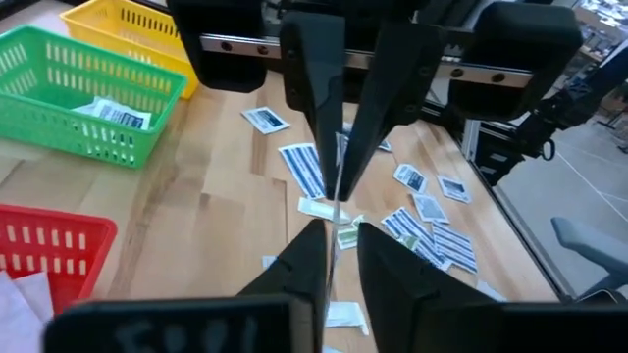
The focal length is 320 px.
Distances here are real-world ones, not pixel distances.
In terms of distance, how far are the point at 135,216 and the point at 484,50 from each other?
0.899 feet

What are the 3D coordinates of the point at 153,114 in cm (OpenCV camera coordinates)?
(-18.3, -7.2, 35.3)

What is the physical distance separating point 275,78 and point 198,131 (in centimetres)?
21.8

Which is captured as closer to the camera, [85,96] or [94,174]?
[94,174]

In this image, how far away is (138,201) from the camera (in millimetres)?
275

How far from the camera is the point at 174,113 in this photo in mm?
378

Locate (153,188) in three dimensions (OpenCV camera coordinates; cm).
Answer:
(-15.0, 0.9, 29.1)

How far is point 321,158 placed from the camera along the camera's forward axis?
13.0 centimetres

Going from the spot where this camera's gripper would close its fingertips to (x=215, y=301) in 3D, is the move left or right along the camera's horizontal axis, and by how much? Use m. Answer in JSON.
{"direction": "left", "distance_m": 0.022}

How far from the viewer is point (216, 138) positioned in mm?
374

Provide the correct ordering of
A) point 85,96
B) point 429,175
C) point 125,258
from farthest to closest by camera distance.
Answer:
point 429,175 > point 85,96 > point 125,258

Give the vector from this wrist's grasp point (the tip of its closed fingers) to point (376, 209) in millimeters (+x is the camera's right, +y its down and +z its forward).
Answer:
(63, 19, 282)

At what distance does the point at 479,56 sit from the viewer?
0.157m

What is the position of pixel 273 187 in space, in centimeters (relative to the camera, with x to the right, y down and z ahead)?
(-4.8, 1.0, 35.0)

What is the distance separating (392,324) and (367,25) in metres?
0.140

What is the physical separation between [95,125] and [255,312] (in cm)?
28.6

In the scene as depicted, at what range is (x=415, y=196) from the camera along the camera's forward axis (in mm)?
444

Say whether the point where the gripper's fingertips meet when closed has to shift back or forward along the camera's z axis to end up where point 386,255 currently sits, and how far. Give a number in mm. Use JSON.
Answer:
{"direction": "back", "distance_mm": 31}

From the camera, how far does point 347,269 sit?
30.8 centimetres

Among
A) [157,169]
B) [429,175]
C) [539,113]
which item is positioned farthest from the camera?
[539,113]

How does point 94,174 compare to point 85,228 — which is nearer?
point 85,228

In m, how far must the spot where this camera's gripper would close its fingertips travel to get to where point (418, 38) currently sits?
0.092

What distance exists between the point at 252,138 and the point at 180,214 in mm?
150

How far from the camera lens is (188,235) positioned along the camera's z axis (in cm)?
26.9

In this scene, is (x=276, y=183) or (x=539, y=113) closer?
(x=276, y=183)

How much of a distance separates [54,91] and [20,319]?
0.815ft

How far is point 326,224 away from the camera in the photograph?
341mm
